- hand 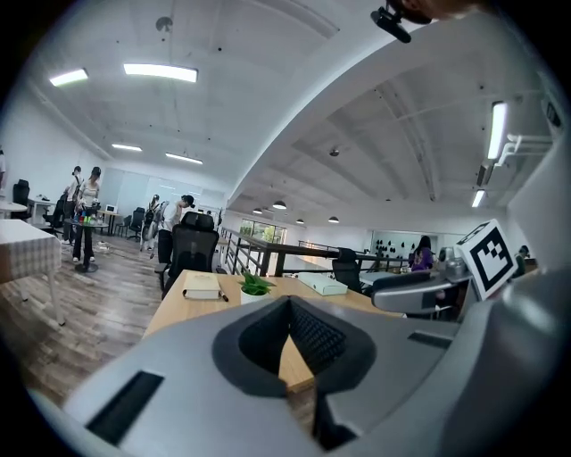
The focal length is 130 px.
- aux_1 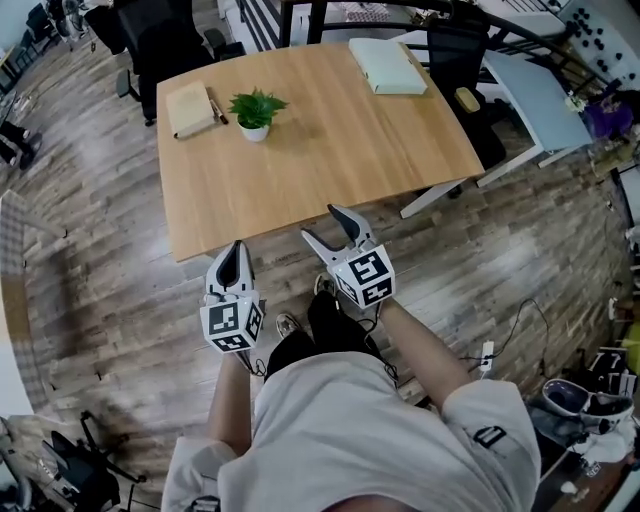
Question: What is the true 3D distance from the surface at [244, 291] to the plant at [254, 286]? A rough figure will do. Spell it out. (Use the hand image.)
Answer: five centimetres

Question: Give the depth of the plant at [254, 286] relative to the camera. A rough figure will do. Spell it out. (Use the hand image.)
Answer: forty-eight centimetres

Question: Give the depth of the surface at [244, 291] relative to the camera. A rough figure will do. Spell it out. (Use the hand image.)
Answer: forty-eight centimetres

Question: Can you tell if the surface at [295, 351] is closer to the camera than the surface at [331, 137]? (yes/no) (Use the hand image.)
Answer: yes

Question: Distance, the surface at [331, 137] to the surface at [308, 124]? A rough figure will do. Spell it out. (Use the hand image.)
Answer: two hundred thirty-five centimetres

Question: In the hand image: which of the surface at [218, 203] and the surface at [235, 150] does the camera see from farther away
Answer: the surface at [218, 203]

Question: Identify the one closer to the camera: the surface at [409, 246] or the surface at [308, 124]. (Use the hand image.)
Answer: the surface at [308, 124]

